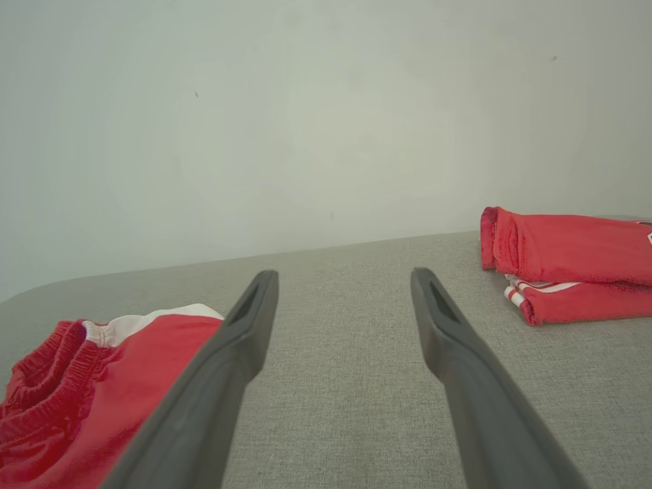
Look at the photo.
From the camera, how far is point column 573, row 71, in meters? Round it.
0.49m
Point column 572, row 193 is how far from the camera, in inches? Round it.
22in
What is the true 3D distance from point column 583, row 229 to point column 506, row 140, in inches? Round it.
11in
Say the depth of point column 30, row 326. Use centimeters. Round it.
42cm
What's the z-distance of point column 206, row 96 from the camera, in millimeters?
608mm
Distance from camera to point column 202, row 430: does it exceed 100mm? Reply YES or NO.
NO
